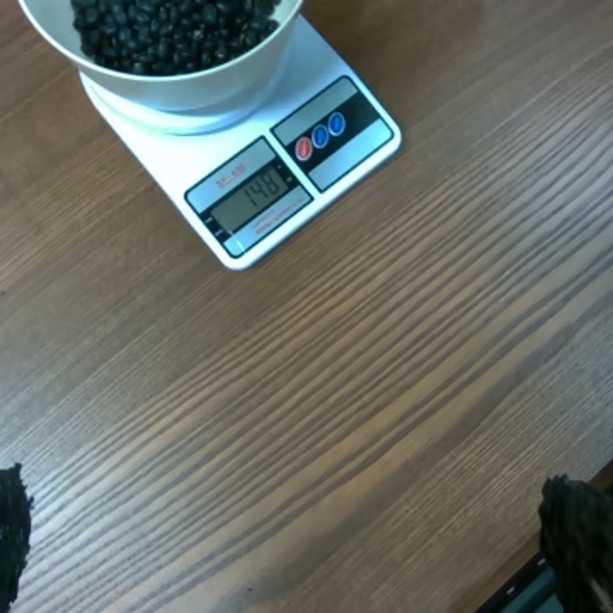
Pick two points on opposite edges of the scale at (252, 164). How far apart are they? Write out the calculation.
True size ≈ 15.0 cm
Opposite edges: (157, 180), (326, 43)
Size in pixels = √((326 - 157)² + (180 - 43)²) = 218 px
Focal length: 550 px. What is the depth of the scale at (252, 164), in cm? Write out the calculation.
Depth = focal length × true size / size in pixels = 550 × 15.0 / 218 = 37.8 cm
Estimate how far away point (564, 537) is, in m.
0.09
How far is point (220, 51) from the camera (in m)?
0.34
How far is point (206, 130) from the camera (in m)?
0.36
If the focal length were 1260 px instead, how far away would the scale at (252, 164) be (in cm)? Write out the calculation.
Depth = focal length × true size / size in pixels = 1260 × 15.0 / 218 = 86.7 cm
